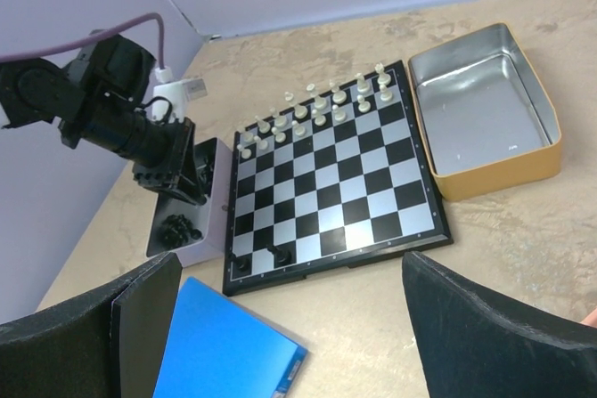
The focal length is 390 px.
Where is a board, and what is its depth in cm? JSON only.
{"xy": [335, 199], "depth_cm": 47.1}
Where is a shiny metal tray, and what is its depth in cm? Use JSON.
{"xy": [485, 106], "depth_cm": 44.5}
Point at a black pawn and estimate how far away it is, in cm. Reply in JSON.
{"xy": [282, 257], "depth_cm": 46.4}
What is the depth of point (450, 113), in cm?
46.4
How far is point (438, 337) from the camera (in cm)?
11.3
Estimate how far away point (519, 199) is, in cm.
38.0
